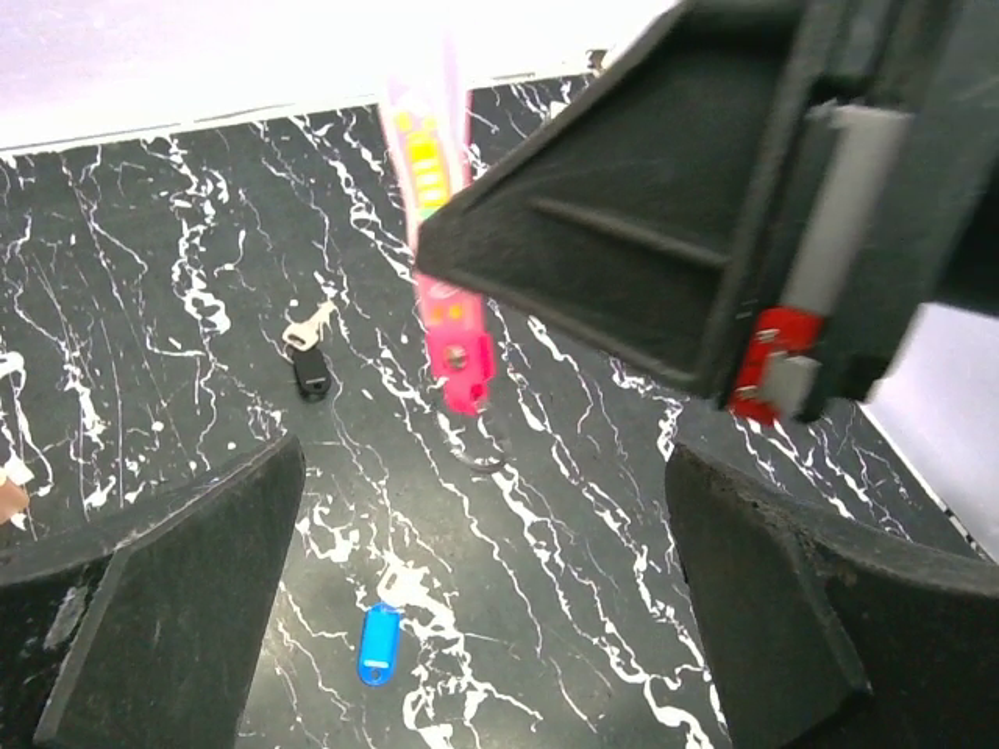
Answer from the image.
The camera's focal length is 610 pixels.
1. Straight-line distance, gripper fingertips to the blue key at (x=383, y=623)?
0.282 m
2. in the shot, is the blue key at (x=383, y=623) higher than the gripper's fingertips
no
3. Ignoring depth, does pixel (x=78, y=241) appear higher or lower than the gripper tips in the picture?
higher
